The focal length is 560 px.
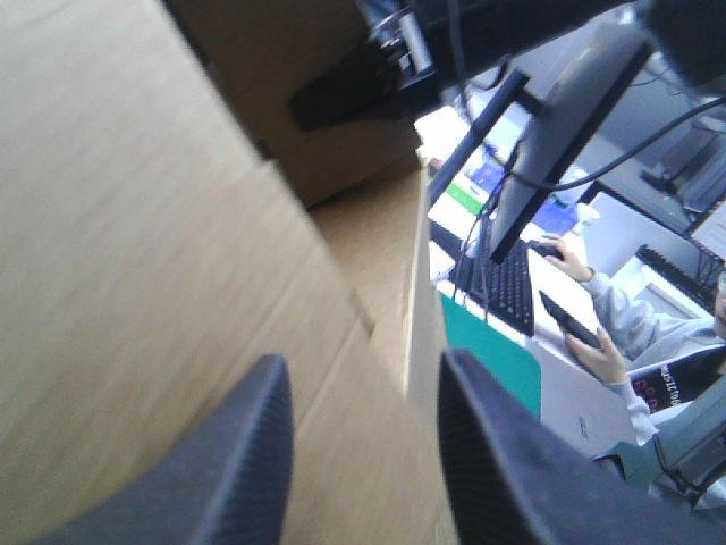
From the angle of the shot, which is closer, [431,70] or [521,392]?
[431,70]

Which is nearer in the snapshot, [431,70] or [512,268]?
[431,70]

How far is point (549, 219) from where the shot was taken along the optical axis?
144.4 cm

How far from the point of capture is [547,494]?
0.220 feet

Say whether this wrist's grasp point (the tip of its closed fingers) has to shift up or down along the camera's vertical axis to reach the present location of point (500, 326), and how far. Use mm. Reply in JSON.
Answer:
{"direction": "down", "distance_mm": 95}

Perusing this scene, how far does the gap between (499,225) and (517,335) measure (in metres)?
0.18

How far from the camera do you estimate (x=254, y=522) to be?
0.09 meters

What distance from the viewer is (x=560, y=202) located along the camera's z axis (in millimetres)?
1462

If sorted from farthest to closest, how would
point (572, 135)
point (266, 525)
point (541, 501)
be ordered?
point (572, 135), point (266, 525), point (541, 501)

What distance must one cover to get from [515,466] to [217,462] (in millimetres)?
40

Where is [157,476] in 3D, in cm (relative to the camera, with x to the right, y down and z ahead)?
(-2.6, 3.0, 7.4)

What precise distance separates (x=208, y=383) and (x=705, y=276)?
198.4cm

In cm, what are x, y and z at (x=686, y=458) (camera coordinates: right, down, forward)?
(26.7, 17.4, 46.1)

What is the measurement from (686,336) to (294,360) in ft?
3.78

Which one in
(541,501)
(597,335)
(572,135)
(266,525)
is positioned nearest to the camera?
(541,501)

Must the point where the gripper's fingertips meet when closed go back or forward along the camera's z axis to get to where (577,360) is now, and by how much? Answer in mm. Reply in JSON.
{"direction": "forward", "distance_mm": 815}

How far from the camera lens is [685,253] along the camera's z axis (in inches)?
68.94

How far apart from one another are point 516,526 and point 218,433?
4.4cm

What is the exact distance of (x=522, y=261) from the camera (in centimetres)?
112.2

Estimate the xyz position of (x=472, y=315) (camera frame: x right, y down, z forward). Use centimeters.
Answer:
(16.2, 10.1, 80.1)

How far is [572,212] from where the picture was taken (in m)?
1.47

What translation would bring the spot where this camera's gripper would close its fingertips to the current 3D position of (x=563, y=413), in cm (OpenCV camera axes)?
(27.9, 20.1, 65.7)

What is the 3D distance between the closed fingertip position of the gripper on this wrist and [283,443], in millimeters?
22

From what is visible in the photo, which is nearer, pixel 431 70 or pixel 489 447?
pixel 489 447

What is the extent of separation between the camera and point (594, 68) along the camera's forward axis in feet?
2.51

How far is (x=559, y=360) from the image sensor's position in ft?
2.93

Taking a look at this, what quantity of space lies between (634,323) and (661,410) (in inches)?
8.32
